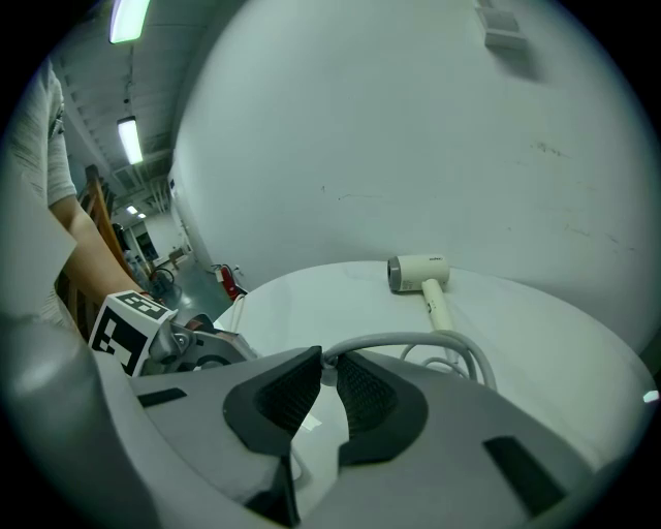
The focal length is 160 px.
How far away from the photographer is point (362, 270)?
0.407 meters

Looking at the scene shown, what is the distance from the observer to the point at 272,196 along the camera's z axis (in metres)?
0.602

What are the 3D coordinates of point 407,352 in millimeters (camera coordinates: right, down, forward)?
(107, 123, 193)

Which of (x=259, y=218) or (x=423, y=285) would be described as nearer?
(x=423, y=285)

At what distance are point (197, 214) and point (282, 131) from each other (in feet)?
5.547

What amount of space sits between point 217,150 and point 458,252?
1249mm

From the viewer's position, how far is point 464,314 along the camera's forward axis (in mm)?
222

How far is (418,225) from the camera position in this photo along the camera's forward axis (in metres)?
0.351

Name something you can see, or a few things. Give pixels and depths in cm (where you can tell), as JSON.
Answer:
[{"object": "grey cord", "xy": [413, 346]}, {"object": "cream hair dryer", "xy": [418, 274], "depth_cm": 26.9}]

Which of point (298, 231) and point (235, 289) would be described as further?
point (235, 289)

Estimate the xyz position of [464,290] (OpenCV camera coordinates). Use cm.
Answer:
(27.7, 5.2, 26.8)

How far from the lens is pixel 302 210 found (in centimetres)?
54.6

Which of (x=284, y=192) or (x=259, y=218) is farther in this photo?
(x=259, y=218)

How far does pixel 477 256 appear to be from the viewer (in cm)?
29.1

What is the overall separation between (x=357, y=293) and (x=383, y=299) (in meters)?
0.057

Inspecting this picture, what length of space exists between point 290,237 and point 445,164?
1.911 feet

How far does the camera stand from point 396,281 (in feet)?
0.941

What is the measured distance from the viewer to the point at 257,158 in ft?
1.783
